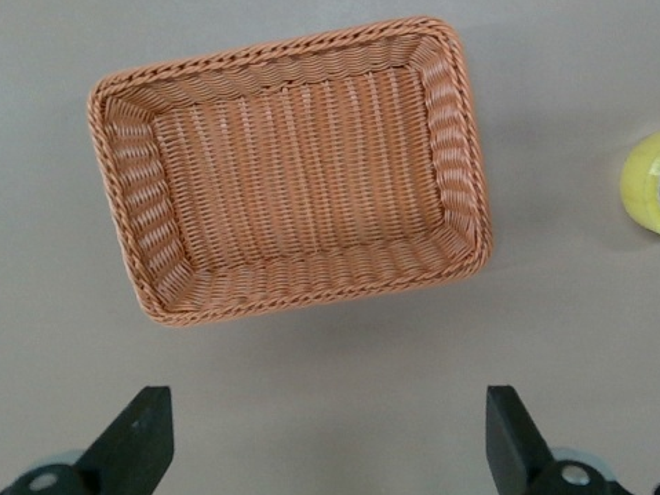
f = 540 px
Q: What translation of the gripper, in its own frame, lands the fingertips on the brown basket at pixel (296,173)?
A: It's 5.8 cm left, 5.2 cm up and 38.5 cm forward.
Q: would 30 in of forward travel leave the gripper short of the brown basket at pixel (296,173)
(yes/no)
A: No.
